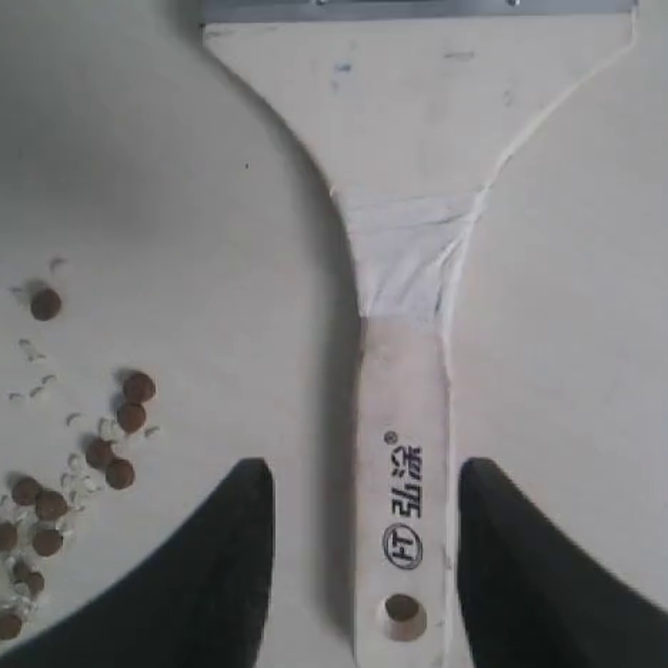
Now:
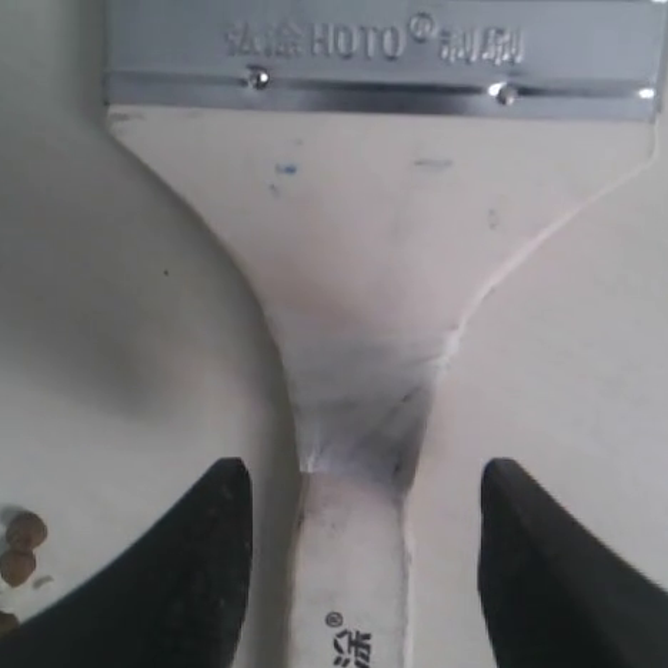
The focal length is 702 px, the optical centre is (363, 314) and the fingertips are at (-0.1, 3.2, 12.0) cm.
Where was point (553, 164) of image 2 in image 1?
[552, 52]
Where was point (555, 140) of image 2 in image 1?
[554, 32]
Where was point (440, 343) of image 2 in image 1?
[469, 202]
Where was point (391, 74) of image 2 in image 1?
out of view
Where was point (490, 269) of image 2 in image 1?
[507, 139]
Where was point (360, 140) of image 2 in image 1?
[397, 41]
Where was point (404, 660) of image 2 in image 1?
[448, 468]
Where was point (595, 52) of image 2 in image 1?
out of view
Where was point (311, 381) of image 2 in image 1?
[368, 240]
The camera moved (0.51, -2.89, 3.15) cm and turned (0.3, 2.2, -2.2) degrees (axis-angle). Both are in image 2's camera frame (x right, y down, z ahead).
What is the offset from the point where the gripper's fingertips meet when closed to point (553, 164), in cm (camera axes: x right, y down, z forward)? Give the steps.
Same point in image 1: (552, 52)
Lens distortion: small
Without the rotation = (552, 52) rotated by (-0.3, -2.2, 2.2) degrees = (533, 66)
Shift in y = 66 − 164 = -98 px
Pixels from centre = 66 − 314 = -248 px
Depth = (focal length × move down − pixels from centre × move ahead) / shift = (702 × (-2.89) − (-248) × 3.15) / (-98) = (-2028.78 − (-781.2)) / (-98) = -1247.58 / (-98) = 12.7 cm
Right of the camera = (x − centre x) × depth / focal length = (553 − 363) × 12.7 / 702 = 3.4 cm
Down from the camera = (y − centre y) × depth / focal length = (164 − 314) × 12.7 / 702 = -2.7 cm
Offset = (right, down, depth) − fingertips = (3.4, -2.7, 12.7) − (-0.1, 3.2, 12.0) = (3.5, -5.9, 0.7) cm
Between the fingers? no
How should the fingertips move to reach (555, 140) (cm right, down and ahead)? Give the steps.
Same point in image 1: (554, 32)
Lens distortion: small
Without the rotation = (554, 32) rotated by (-0.3, -2.2, 2.2) degrees = (535, 46)
Shift in y = 46 − 140 = -94 px
Pixels from centre = 46 − 314 = -268 px
Depth = (focal length × move down − pixels from centre × move ahead) / shift = (702 × (-2.89) − (-268) × 3.15) / (-94) = (-2028.78 − (-844.2)) / (-94) = -1184.58 / (-94) = 12.6 cm
Right of the camera = (x − centre x) × depth / focal length = (555 − 363) × 12.6 / 702 = 3.4 cm
Down from the camera = (y − centre y) × depth / focal length = (140 − 314) × 12.6 / 702 = -3.1 cm
Offset = (right, down, depth) − fingertips = (3.4, -3.1, 12.6) − (-0.1, 3.2, 12.0) = (3.5, -6.3, 0.6) cm
Between the fingers? no
